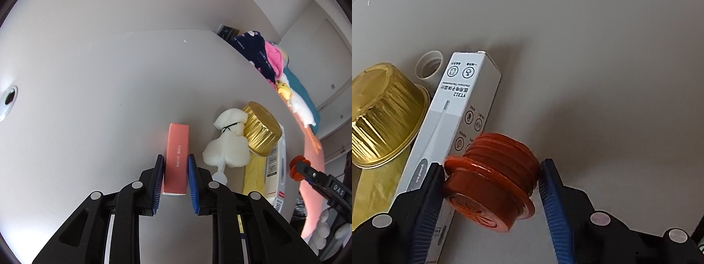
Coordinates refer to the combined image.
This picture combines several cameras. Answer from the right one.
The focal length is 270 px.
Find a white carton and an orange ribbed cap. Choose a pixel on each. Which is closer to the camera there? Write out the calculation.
White carton: pixel (454, 132), depth ≈ 14.8 cm
Orange ribbed cap: pixel (492, 182), depth ≈ 9.8 cm
Compare the depths: 9.8 < 14.8
Answer: orange ribbed cap
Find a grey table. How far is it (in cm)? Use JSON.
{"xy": [601, 35], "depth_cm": 16.7}
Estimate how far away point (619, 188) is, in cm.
12.3
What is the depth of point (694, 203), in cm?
10.1
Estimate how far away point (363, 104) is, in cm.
15.9
